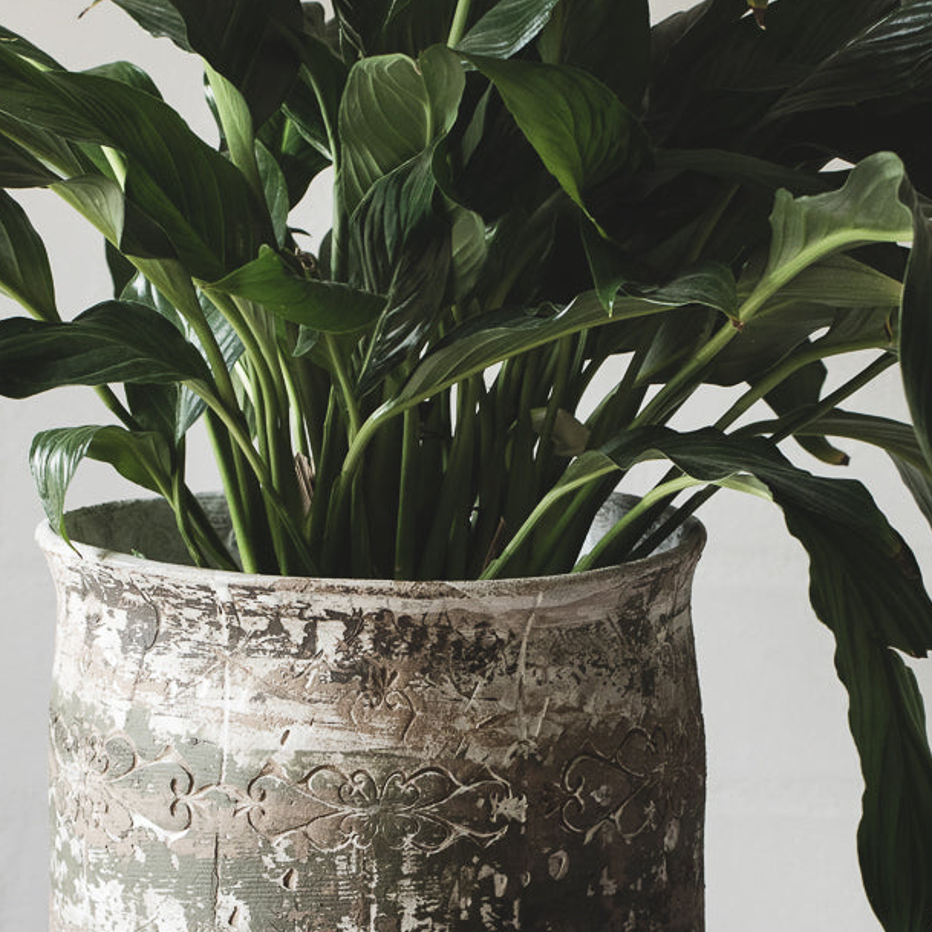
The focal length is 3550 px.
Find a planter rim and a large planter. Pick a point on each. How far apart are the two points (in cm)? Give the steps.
Planter rim: at (363, 582), depth ≈ 108.2 cm
Large planter: at (375, 902), depth ≈ 108.8 cm
Difference across the image ≈ 9.8 cm
Depth difference = 108.8 - 108.2 = 0.6 cm
Straight-line distance = sqrt(difference across the image^2 + depth difference^2) = sqrt(9.8^2 + 0.6^2) = 9.8 cm
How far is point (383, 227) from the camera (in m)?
1.048
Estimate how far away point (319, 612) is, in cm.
108.6
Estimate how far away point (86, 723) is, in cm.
113.0
